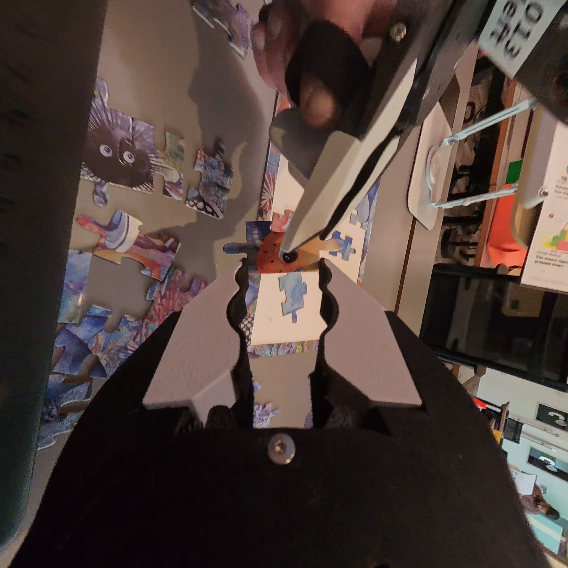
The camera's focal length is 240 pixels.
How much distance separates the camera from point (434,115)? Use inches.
~18.4 in
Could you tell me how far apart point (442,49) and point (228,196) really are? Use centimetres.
~16.5 cm
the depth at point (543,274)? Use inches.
~14.0 in
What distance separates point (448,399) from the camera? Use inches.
~2.5 in
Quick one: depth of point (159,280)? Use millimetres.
~187 mm
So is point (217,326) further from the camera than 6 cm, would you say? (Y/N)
Y
